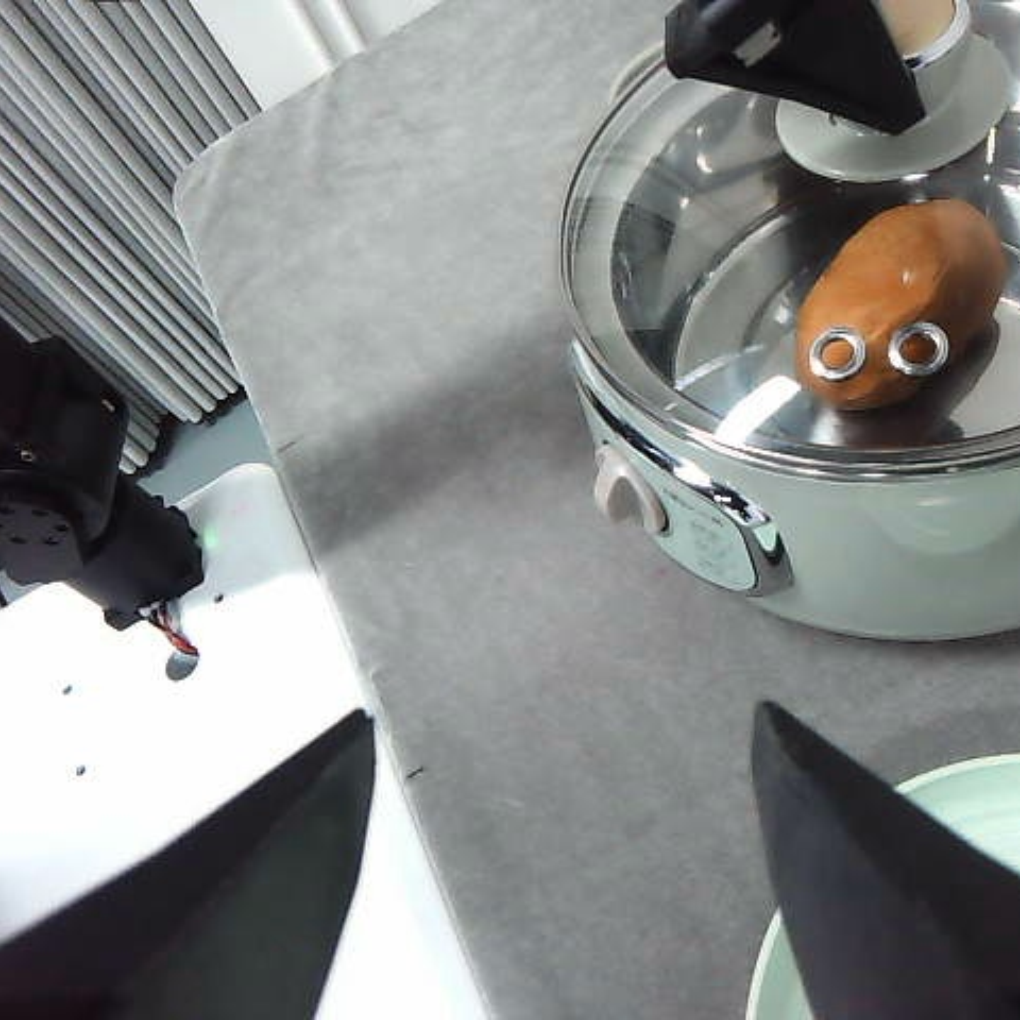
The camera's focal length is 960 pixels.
Question: To pick up the potato seen at (x=921, y=264), how wide is it across?
Answer: Maybe 61 mm.

Question: How long does the potato seen at (x=921, y=264) measure from end to end?
Answer: I'd guess 88 mm.

Question: What's the distance from my viewpoint to the potato seen at (x=921, y=264)?
Answer: About 348 mm from the camera.

